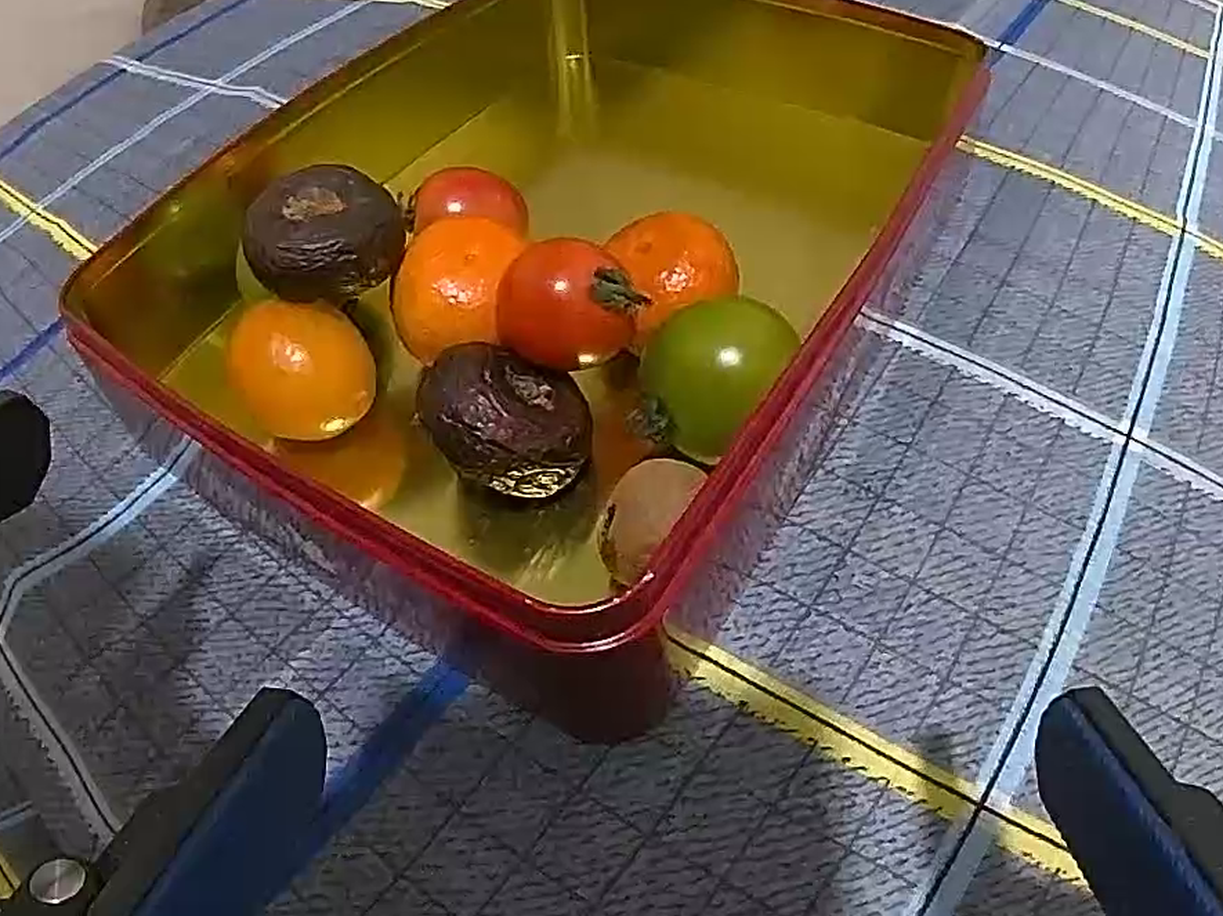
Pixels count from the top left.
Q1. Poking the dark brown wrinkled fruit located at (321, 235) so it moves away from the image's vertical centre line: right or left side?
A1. right

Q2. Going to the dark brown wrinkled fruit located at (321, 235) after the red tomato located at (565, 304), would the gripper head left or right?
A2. left

